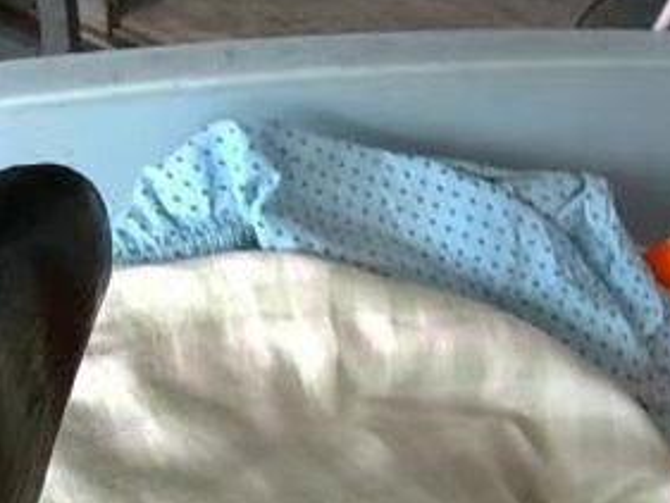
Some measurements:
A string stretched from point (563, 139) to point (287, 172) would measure 0.131 m.
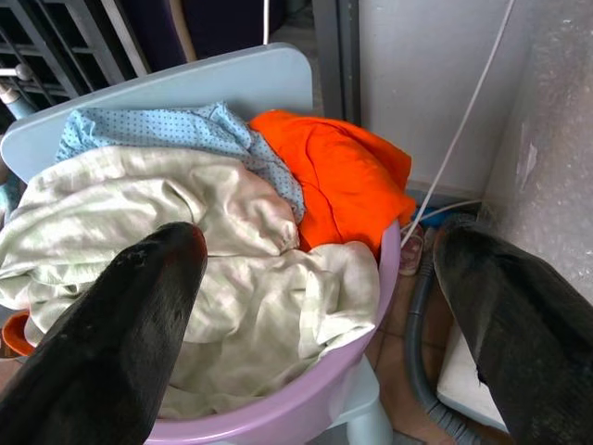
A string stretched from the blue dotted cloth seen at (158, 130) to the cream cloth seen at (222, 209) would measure 0.132 m.
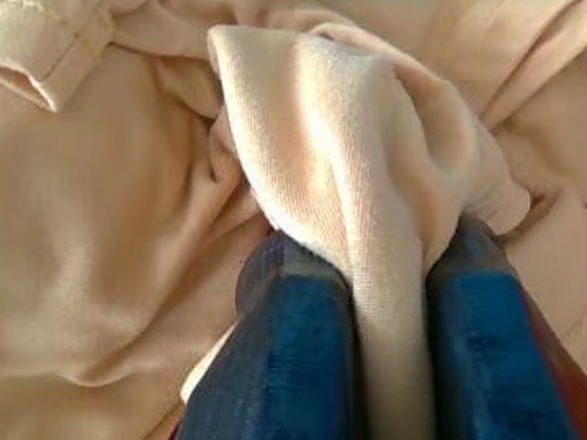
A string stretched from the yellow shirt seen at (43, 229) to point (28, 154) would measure 0.012 m.
